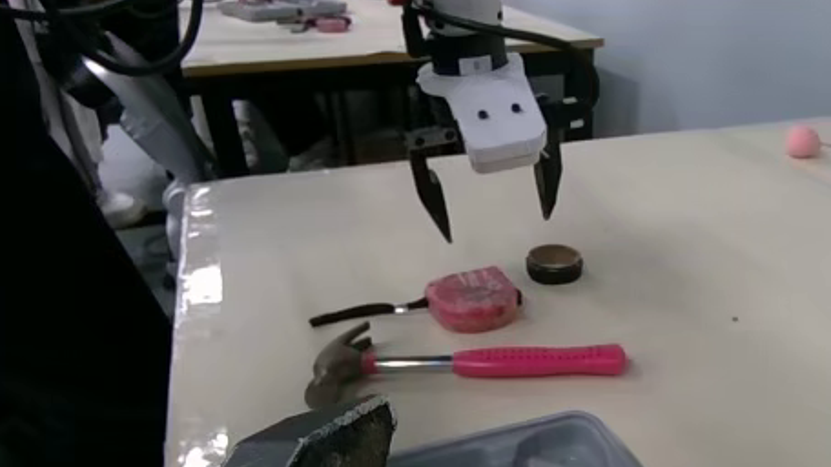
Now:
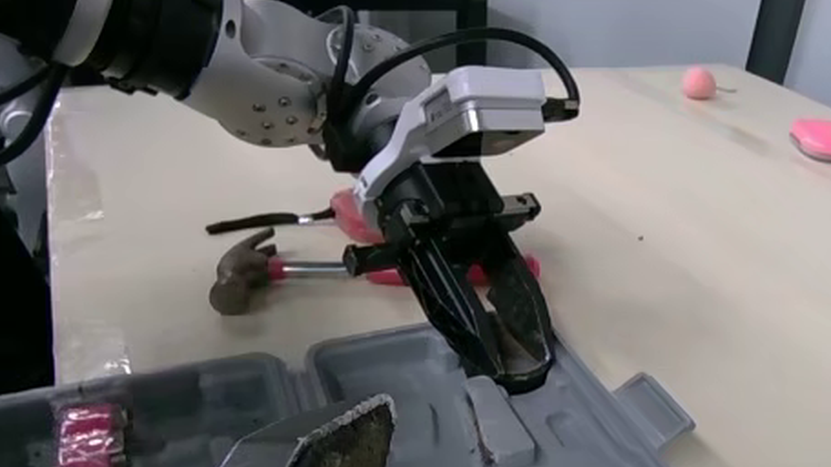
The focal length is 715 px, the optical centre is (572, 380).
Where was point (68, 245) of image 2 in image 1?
[191, 341]
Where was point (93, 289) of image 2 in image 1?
[203, 387]
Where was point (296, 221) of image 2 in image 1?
[392, 311]
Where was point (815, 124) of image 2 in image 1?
out of view
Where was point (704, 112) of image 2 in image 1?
[808, 172]
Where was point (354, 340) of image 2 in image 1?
[424, 448]
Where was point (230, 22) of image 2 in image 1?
moved
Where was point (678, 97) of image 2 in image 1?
[781, 157]
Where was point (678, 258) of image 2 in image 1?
[770, 342]
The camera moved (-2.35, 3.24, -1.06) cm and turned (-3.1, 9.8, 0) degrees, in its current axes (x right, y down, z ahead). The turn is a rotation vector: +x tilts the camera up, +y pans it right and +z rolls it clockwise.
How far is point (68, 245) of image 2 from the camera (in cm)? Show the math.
Match in image 1: (191, 341)
Lens distortion: too large to triangulate
Estimated depth ~ 41.9 cm
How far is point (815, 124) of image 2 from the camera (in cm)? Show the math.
Match in image 1: out of view, so can't triangulate
Estimated depth ~ 66.2 cm
